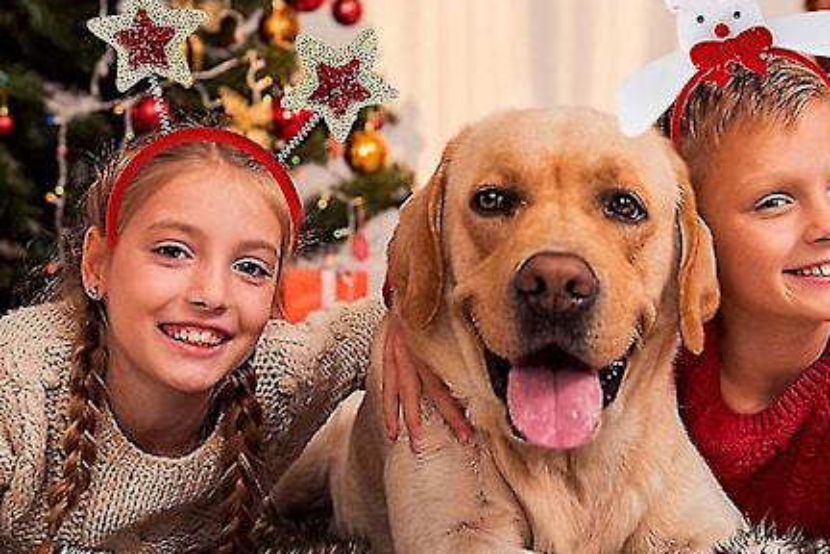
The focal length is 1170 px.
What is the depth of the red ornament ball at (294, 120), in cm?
366.2
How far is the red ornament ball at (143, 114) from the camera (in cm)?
347.0
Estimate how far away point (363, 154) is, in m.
3.900
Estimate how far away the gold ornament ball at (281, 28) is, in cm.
377.7
